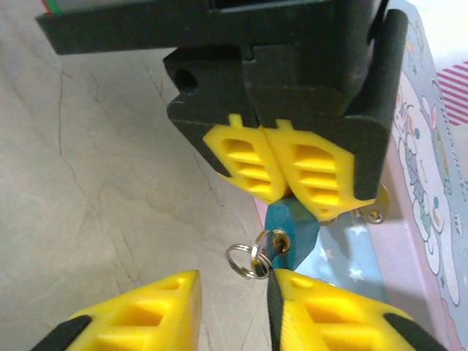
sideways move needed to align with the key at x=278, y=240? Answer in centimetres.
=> 1.5 cm to the right to line up with the key at x=278, y=240.
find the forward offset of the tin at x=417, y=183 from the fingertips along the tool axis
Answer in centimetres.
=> 4.2 cm.
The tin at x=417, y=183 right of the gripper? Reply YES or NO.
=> YES
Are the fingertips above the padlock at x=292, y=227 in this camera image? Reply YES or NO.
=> NO.
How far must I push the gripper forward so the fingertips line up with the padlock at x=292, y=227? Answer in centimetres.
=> Close to 1.4 cm.
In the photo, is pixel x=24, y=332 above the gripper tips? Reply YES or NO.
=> NO.
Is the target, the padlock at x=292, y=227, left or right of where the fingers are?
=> I'd say right.
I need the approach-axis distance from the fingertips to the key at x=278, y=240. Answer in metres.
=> Roughly 0.013 m ahead of the tips.
